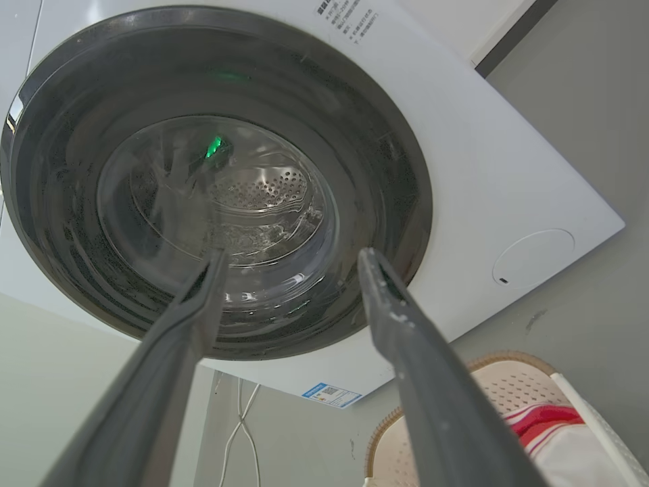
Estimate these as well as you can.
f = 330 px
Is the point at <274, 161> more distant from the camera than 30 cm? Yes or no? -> Yes
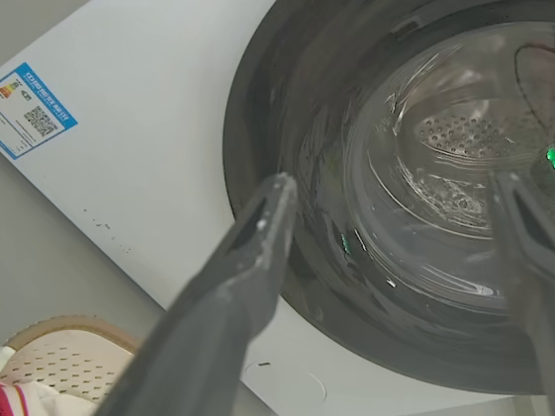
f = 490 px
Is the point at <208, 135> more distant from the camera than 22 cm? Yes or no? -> Yes
